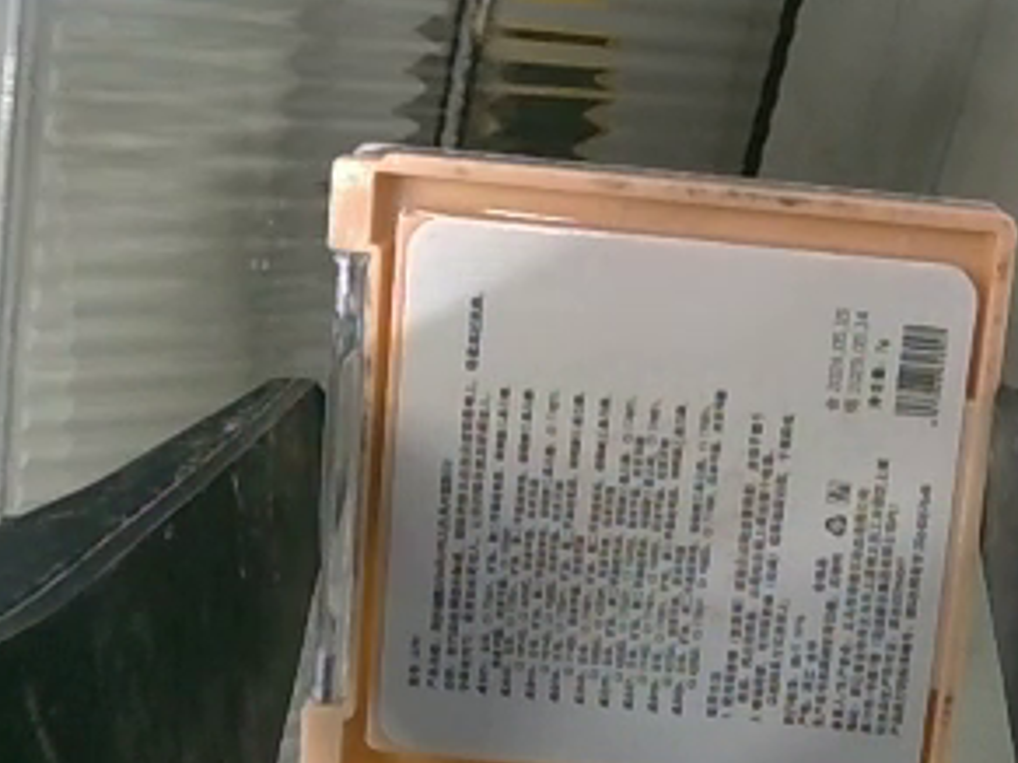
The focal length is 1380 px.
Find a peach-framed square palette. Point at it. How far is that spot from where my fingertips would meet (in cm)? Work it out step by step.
Where the fingertips would meet: at (651, 417), depth ≈ 14.9 cm
Peach-framed square palette: at (659, 516), depth ≈ 13.6 cm
Ahead = object depth - fingertip depth = 13.6 - 14.9 = -1.3 cm
Right of the fingertips ≈ 0.1 cm
Down from the fingertips ≈ 0.8 cm
Straight-line distance = √(ahead² + right² + down²) = √((-1.3)² + 0.1² + 0.8²) = 1.5 cm
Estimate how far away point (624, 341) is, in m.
0.13
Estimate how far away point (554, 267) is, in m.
0.13
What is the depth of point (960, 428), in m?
0.14
